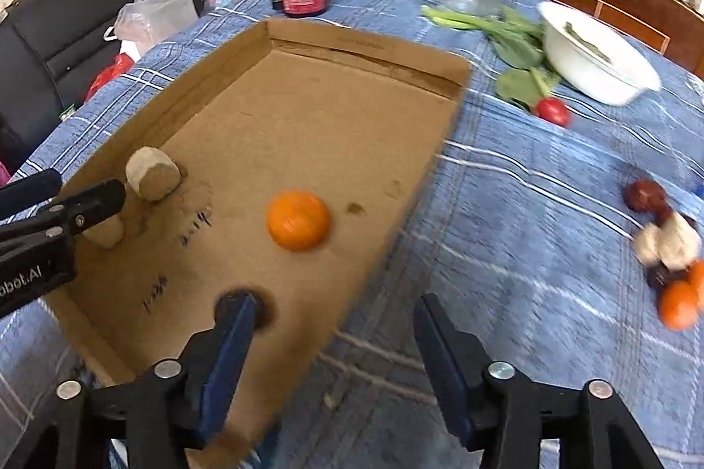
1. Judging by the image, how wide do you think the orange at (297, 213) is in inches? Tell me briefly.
Approximately 1.3 inches.
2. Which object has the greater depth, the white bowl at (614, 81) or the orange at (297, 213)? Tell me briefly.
The white bowl, I'd say.
